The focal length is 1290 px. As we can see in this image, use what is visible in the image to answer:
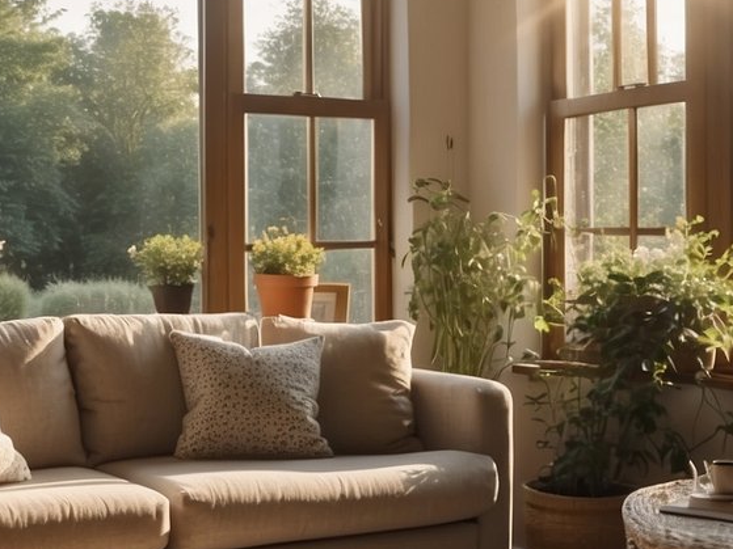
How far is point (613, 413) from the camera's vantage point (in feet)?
14.3

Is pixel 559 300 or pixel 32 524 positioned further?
pixel 559 300

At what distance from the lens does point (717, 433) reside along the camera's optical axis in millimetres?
4383

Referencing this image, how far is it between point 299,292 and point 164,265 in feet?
1.78

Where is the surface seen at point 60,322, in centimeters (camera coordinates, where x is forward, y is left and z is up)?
(397, 96, -15)

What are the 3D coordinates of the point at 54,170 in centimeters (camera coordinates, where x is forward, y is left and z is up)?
(459, 113, 38)

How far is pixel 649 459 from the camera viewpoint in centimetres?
444

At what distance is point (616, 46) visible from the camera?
4.91 meters

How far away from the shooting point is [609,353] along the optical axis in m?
4.33

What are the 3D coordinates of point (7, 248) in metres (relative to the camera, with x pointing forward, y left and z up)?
(4.49, 1.28, 0.09)

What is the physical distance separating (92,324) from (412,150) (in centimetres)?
173

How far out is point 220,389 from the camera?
390cm

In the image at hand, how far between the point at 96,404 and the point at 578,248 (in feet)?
6.83

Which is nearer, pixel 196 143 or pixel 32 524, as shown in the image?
pixel 32 524

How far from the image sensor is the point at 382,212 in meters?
5.29

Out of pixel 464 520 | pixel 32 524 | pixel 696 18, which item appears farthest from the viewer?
pixel 696 18

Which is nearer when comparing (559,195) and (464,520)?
(464,520)

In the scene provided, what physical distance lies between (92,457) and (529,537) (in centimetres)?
154

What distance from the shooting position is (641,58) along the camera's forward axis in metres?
4.83

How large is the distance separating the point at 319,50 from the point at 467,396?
69.2 inches

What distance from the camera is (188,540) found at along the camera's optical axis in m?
3.31

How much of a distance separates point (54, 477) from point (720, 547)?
5.75 feet

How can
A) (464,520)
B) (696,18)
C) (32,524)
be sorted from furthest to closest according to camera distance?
(696,18) > (464,520) > (32,524)
